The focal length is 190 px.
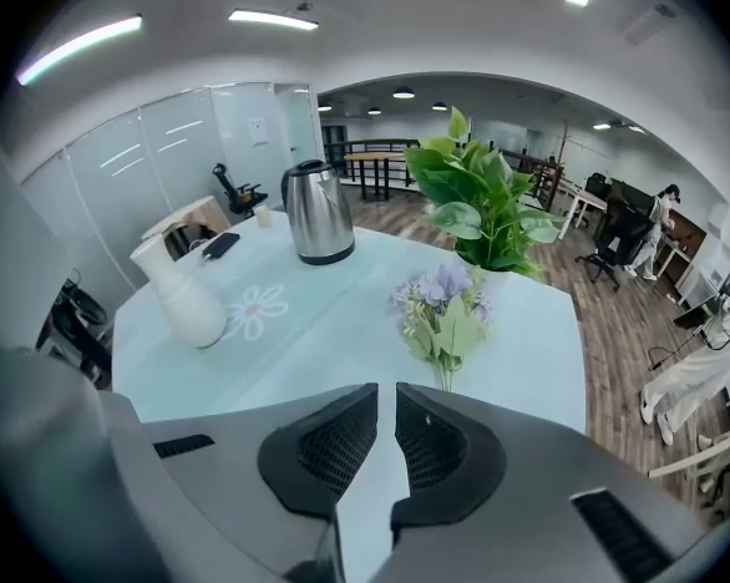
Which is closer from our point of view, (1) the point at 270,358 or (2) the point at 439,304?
(2) the point at 439,304

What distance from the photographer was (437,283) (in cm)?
24.1

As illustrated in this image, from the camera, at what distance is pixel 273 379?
255mm

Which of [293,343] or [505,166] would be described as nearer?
[505,166]

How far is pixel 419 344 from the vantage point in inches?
9.93

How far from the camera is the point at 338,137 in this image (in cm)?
412.9

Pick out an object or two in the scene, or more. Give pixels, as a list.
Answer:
- white vase (181, 294)

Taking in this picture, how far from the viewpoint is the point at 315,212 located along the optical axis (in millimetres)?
365

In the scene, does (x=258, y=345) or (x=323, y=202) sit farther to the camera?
(x=323, y=202)

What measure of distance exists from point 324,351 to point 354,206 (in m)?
3.078

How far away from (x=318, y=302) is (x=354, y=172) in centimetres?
461.2

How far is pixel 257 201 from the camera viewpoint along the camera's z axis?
2685 mm

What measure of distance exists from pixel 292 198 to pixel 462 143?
0.339 metres

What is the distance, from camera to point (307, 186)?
34.4 cm

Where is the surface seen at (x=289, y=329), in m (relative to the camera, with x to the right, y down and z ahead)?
(-0.134, 0.067, 0.321)

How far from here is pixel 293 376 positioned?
256mm

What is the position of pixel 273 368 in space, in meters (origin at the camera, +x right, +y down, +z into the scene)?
(-0.144, 0.118, 0.269)

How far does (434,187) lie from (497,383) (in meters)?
0.288
